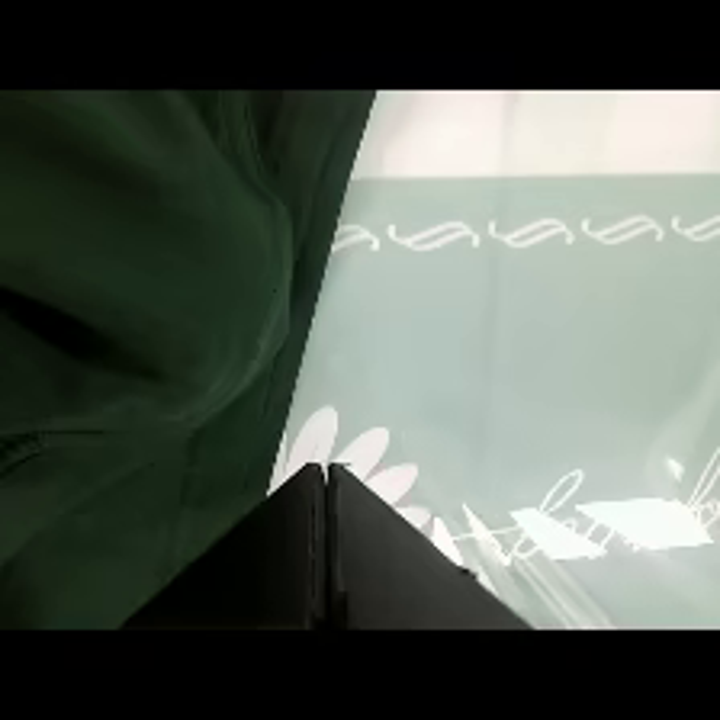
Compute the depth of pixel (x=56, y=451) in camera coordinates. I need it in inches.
9.9 in
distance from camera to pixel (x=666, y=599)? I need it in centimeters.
33.5 cm
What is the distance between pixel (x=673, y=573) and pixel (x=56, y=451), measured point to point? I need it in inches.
10.1 in
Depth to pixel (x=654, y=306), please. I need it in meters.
0.287 m
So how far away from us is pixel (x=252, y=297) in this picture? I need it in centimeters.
24.3 cm
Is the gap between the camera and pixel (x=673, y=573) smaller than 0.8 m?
Yes
